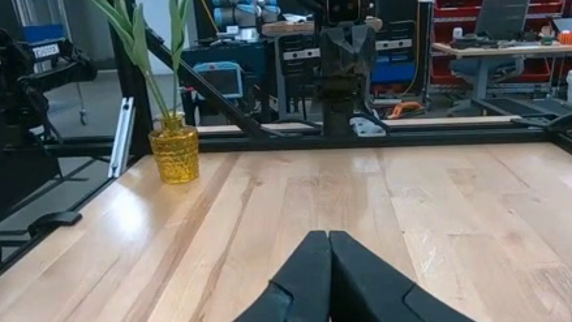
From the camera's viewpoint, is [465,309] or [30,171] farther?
[30,171]

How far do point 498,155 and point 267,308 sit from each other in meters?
0.701

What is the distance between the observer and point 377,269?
0.080 metres

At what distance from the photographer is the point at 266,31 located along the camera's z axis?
2.822 m

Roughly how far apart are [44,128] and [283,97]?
2.152 meters

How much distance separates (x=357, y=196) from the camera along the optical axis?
1.845 ft

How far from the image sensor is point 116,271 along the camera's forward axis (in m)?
0.425

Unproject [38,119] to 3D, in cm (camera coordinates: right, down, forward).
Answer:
(-47.7, -8.0, 81.4)

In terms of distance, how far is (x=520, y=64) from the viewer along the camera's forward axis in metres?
3.445

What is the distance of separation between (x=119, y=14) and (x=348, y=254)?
0.523 meters

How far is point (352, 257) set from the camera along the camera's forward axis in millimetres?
87

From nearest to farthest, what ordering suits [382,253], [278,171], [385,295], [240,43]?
[385,295] < [382,253] < [278,171] < [240,43]

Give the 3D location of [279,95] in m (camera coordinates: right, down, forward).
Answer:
(-0.045, -0.445, 2.916)

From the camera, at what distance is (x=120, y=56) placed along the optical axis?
0.731m

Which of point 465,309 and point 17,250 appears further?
point 17,250

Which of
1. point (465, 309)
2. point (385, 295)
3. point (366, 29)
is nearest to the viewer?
point (385, 295)

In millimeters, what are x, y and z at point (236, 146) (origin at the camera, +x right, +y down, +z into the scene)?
(-91, -26, 776)

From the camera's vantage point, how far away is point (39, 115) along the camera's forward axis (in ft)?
2.667

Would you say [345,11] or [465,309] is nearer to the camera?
[465,309]

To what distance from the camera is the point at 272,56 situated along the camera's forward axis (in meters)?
2.844

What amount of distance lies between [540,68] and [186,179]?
3829 mm

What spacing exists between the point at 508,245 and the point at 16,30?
3232mm

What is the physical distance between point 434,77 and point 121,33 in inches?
153.72
